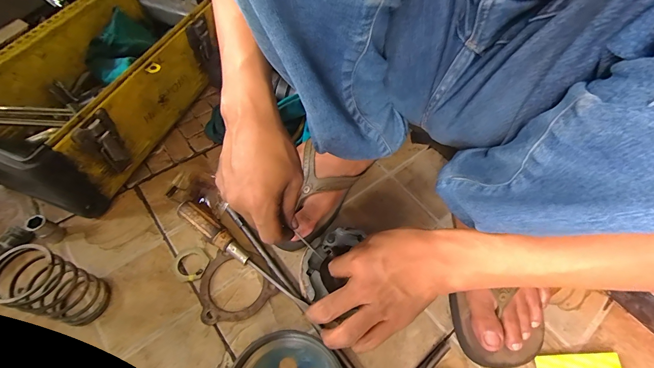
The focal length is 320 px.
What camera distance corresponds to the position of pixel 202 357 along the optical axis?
33.5 cm

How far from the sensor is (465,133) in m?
0.34

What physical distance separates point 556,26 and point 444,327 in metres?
0.31

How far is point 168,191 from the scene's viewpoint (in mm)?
439

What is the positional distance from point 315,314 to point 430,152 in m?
0.32

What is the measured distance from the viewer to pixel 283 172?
0.976 feet

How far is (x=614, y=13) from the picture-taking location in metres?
0.14

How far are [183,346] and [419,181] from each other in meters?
0.37

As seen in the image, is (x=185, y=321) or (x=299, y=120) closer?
(x=185, y=321)

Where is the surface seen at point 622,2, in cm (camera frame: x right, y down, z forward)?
(12.9, -7.9, 13.9)

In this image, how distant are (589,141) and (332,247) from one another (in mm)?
278

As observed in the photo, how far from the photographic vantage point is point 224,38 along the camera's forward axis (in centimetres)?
30.8

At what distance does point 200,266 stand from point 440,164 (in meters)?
0.37

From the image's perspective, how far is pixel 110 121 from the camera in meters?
0.37

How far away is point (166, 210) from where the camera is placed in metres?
0.42

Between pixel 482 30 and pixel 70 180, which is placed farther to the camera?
pixel 70 180

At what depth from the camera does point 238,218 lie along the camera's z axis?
41.2 centimetres

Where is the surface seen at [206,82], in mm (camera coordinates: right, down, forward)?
(-200, -170, 530)

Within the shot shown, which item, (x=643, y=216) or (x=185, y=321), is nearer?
(x=643, y=216)

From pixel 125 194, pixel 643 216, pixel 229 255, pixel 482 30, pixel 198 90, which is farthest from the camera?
pixel 198 90

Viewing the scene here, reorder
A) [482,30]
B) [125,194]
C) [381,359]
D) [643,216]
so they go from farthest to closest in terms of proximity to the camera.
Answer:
[125,194], [381,359], [482,30], [643,216]

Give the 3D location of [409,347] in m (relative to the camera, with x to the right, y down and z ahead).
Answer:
(0.091, 0.181, 0.353)

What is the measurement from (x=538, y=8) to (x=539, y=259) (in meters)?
0.19
